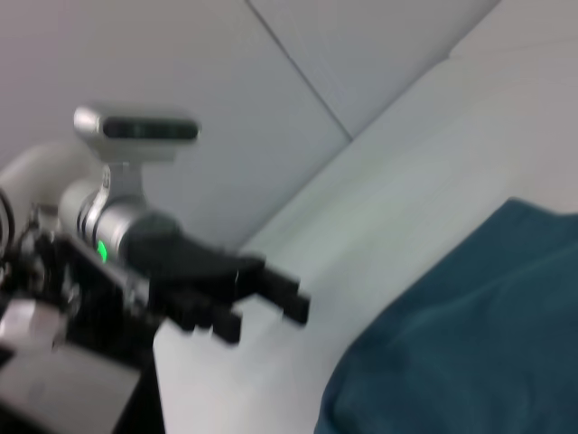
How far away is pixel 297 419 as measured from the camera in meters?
0.41

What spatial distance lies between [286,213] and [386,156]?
0.17 meters

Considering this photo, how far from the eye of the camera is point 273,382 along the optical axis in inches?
18.71

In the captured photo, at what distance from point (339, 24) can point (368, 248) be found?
1.277 ft

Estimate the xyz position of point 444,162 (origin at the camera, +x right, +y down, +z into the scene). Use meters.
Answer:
(0.156, -0.059, 0.567)

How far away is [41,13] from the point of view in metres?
0.66

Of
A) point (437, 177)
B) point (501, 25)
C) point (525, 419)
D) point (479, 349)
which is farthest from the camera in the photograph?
point (501, 25)

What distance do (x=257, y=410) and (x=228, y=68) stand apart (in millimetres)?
473

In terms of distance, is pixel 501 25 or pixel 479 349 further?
pixel 501 25

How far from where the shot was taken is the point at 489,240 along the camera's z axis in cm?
40.3

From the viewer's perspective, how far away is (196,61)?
2.425 feet

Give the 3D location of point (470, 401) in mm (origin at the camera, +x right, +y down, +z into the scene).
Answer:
(99, 102, 311)

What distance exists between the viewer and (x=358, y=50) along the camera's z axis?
80.1 centimetres

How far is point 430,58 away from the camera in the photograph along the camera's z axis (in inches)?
32.96

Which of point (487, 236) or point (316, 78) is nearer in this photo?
point (487, 236)

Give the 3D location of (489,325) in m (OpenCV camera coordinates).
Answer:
(0.121, 0.066, 0.343)

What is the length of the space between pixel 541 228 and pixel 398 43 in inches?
20.20

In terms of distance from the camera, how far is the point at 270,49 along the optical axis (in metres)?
0.76

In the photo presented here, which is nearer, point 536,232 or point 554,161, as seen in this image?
point 536,232

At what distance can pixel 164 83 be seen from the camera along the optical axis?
0.74 meters

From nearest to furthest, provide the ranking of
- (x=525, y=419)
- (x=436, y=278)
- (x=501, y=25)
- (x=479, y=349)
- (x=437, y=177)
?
(x=525, y=419) → (x=479, y=349) → (x=436, y=278) → (x=437, y=177) → (x=501, y=25)

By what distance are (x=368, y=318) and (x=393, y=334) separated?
54mm

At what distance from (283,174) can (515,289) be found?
50.6 cm
